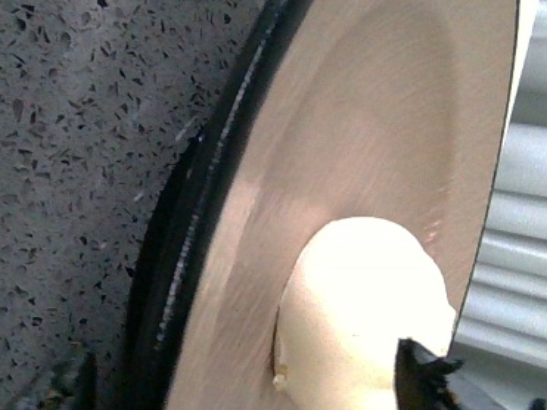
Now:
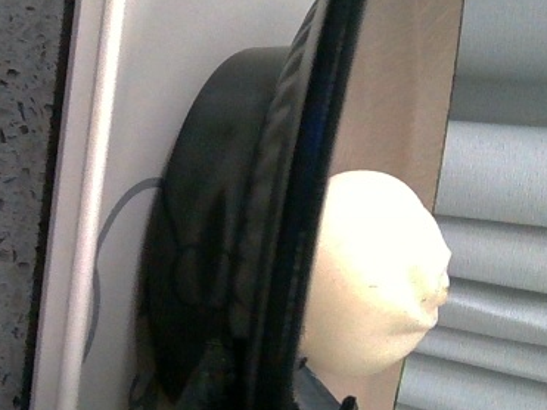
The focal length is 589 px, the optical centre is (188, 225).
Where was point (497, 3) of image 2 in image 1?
out of view
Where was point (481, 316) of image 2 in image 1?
out of view
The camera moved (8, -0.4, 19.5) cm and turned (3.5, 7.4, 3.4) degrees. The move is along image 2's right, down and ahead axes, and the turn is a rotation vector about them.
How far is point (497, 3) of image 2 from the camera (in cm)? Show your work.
In image 1: out of view, so can't triangulate
Depth by eye ≈ 34.3 cm
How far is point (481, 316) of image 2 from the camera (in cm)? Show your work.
In image 1: out of view, so can't triangulate
Depth by eye ≈ 35.0 cm
